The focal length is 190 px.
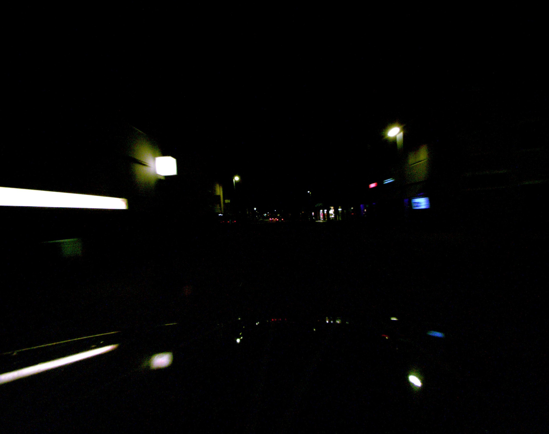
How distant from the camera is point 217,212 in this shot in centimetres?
1955

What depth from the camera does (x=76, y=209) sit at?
5.46 meters

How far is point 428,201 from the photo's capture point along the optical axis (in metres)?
11.3

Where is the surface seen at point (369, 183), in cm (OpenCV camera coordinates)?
(911, -342, 1875)

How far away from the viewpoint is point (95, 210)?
6.03 meters

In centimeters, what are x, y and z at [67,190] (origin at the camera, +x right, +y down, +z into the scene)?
(-227, -31, 210)

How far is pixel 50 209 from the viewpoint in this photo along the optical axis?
15.9 ft

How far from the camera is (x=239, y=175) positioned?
46.5 metres

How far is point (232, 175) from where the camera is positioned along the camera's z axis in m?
30.9

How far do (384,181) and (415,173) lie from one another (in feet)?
10.9

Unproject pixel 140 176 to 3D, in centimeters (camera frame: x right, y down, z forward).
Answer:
(-573, -179, 816)

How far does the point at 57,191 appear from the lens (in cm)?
201

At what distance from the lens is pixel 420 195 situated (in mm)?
12207

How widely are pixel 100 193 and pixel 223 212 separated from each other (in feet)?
54.1

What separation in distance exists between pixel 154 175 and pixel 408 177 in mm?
15182
